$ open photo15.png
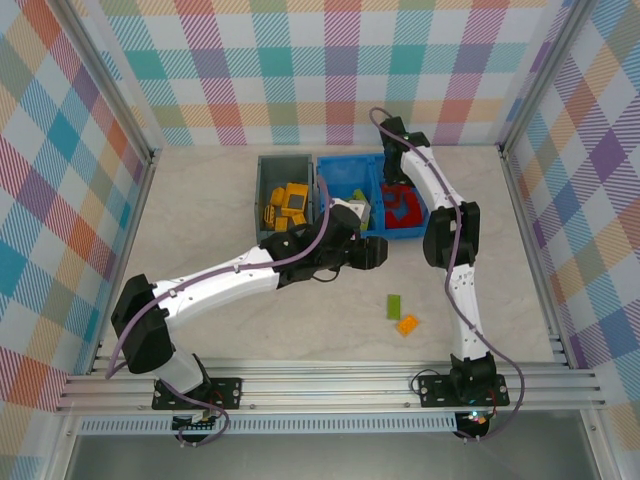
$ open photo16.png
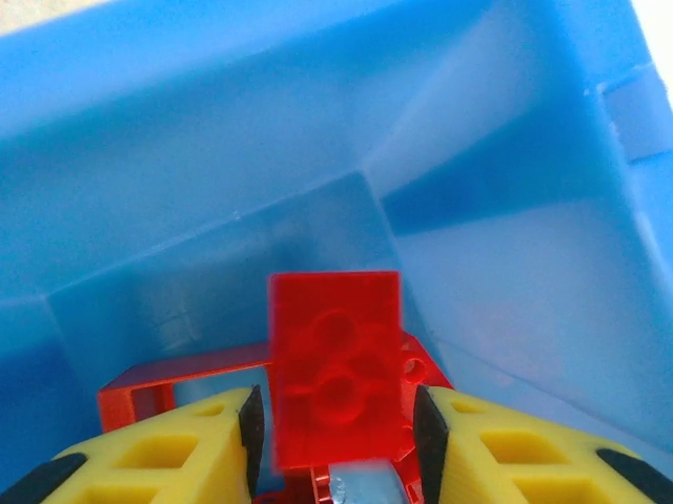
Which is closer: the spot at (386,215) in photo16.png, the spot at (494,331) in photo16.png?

The spot at (494,331) in photo16.png, by the look of it.

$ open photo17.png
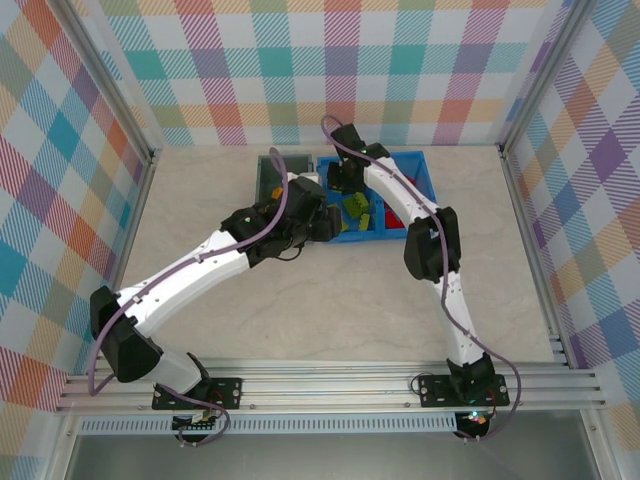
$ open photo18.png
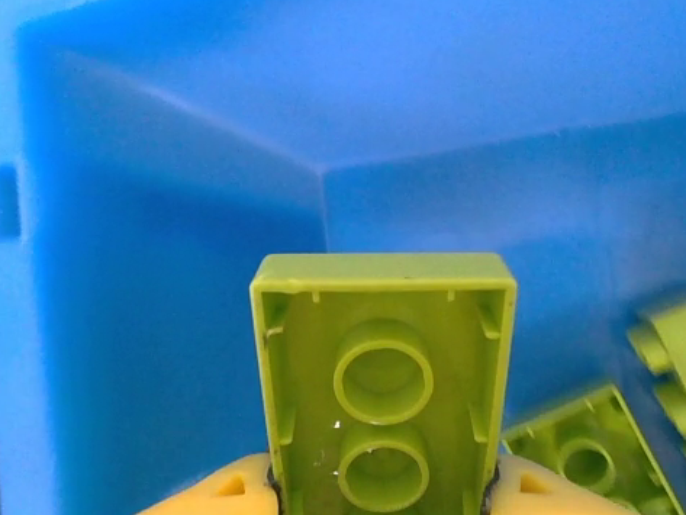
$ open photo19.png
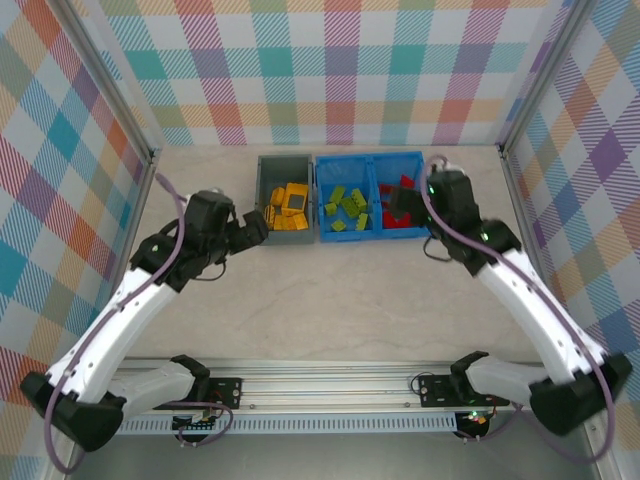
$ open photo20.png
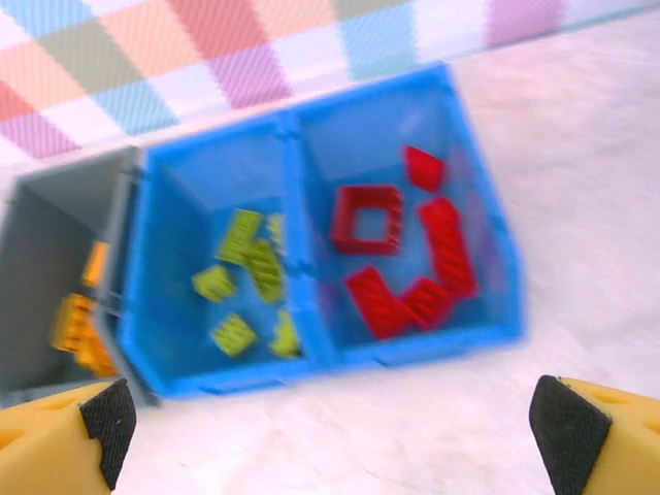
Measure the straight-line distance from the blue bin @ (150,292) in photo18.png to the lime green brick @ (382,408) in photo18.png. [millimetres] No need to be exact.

Around 50 mm, point to point.

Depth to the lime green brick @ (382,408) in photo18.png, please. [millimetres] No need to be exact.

75 mm, roughly.

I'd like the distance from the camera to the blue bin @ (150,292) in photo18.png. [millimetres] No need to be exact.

Depth: 103 mm.

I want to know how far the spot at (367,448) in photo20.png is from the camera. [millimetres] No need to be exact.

Looks like 340 mm.

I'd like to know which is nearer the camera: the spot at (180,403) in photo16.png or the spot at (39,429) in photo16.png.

Going with the spot at (39,429) in photo16.png.

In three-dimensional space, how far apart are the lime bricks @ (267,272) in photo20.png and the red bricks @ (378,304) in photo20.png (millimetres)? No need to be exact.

Best guess: 122 mm.

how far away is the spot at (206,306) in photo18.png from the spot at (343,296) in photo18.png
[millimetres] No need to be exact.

52 mm

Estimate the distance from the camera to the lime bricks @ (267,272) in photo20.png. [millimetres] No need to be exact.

The depth is 417 mm.

